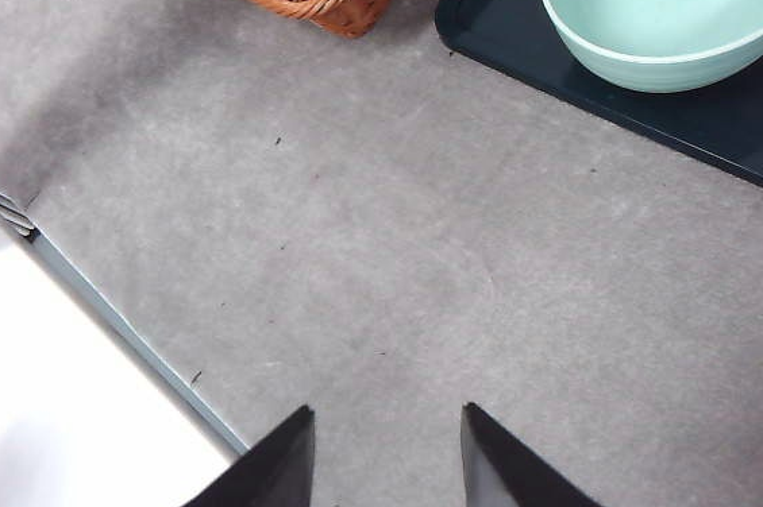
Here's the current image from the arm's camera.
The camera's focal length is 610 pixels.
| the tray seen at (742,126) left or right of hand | right |
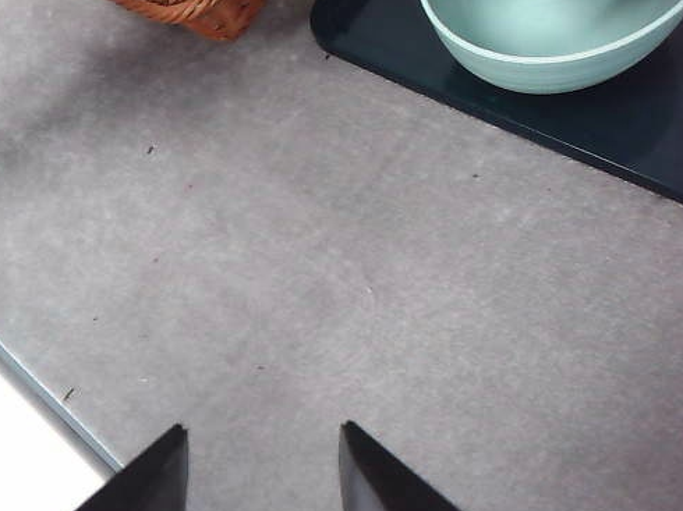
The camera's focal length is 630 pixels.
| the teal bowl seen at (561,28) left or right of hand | right |
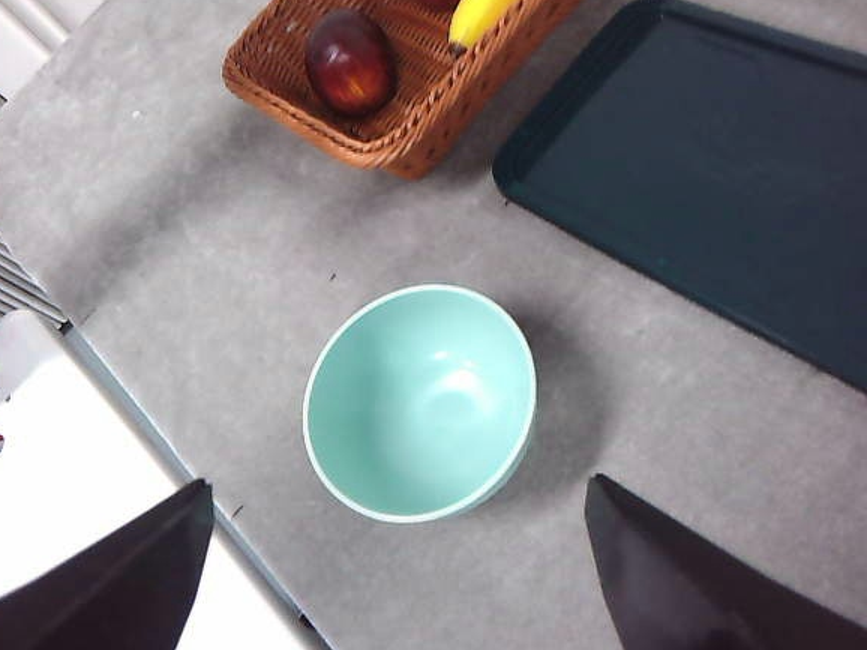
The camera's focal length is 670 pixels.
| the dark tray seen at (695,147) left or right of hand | right |
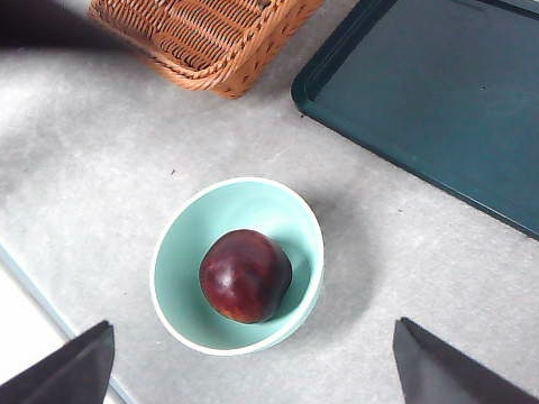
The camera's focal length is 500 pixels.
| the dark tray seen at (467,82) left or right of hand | right |
